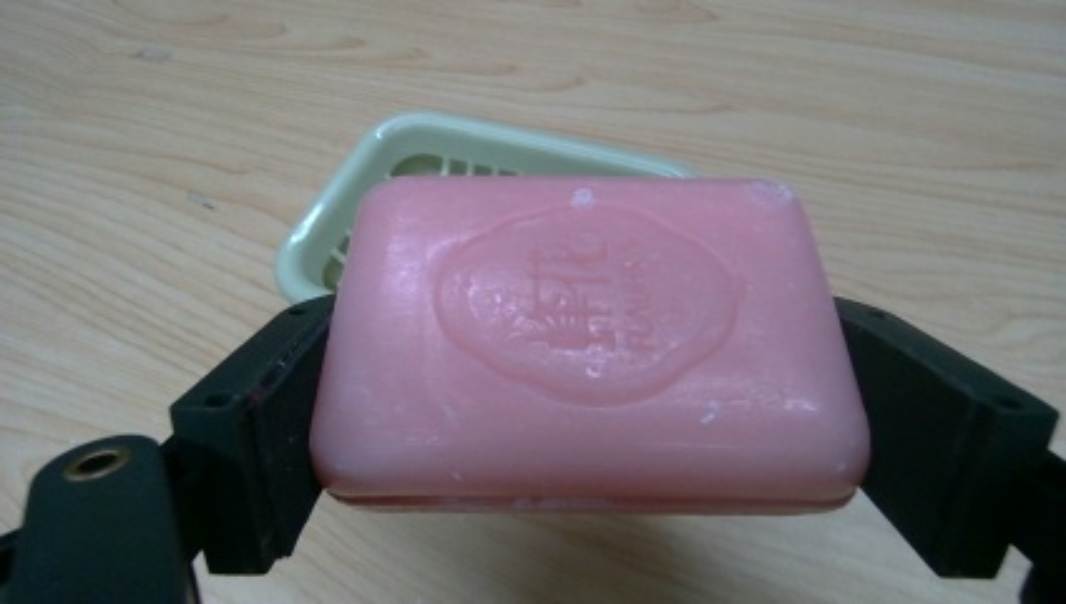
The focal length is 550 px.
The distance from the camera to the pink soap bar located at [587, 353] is 0.076 meters.
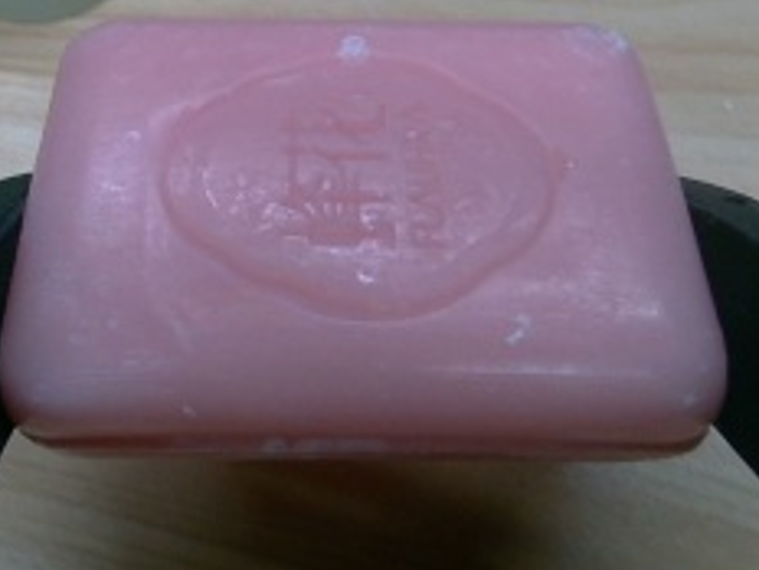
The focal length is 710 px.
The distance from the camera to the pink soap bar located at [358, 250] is 0.075 meters.
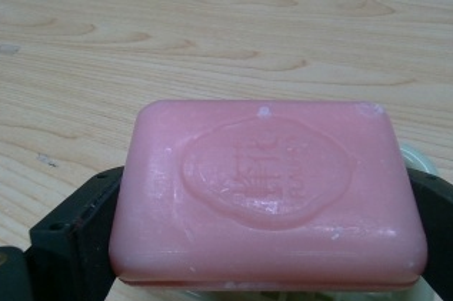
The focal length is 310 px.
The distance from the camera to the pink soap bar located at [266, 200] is 0.076 meters.
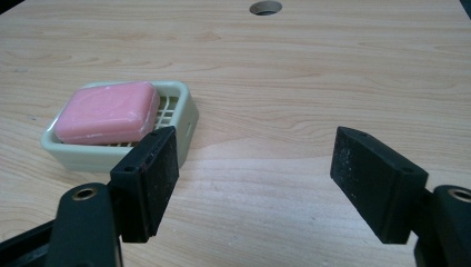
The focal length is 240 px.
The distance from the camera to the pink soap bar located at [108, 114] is 0.194 meters.
